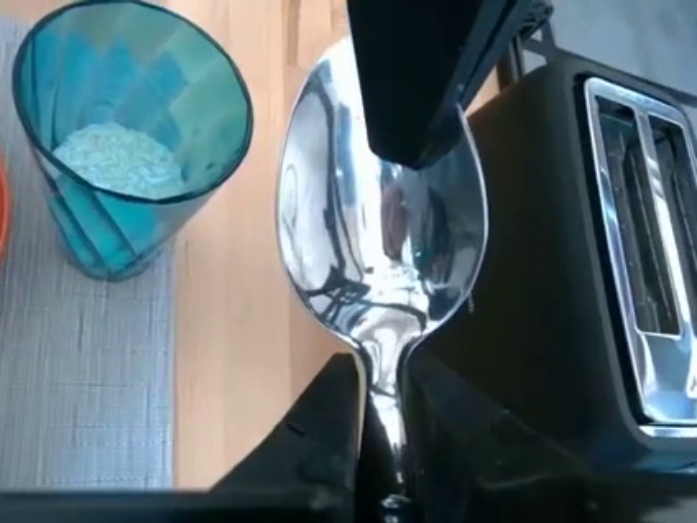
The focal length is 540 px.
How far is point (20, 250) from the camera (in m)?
0.316
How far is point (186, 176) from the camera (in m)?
0.273
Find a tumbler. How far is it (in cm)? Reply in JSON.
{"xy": [125, 148], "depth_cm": 27.4}
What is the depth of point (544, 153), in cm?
29.6
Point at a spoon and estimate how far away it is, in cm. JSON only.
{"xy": [380, 214], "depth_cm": 10.7}
